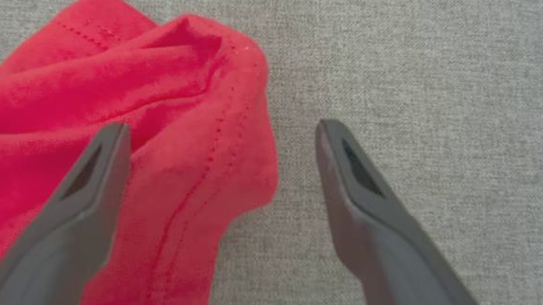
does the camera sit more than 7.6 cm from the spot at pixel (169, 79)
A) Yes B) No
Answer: A
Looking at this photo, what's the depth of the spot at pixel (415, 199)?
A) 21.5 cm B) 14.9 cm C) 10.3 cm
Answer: B
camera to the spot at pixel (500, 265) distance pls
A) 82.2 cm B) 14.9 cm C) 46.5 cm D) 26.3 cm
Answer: B
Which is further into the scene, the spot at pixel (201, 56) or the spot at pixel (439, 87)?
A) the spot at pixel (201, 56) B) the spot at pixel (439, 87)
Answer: B
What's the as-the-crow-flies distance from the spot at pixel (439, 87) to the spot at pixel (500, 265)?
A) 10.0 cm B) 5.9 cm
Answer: B
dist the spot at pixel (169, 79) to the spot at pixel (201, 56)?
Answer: 1.2 cm
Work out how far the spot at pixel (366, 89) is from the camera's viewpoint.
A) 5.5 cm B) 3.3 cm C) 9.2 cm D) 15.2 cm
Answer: D
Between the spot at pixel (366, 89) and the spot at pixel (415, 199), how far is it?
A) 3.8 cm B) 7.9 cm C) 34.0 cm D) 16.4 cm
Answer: A
